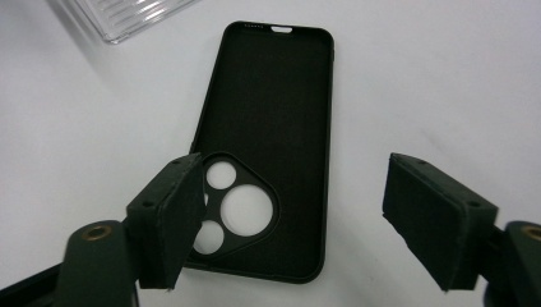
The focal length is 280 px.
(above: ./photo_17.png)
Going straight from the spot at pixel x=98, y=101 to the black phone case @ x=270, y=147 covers 12.1cm.
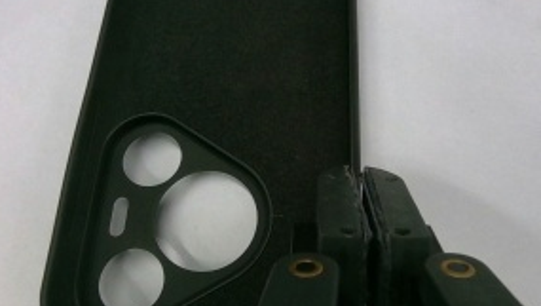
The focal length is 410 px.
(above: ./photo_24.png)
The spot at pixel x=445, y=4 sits 13.4cm from the camera.
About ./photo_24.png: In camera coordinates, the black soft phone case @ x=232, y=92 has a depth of 12.2cm.
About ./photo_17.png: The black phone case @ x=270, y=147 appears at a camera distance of 17.0cm.
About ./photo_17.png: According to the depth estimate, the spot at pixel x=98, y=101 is 18.5cm from the camera.
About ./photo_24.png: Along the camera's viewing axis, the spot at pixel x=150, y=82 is 12.9cm out.
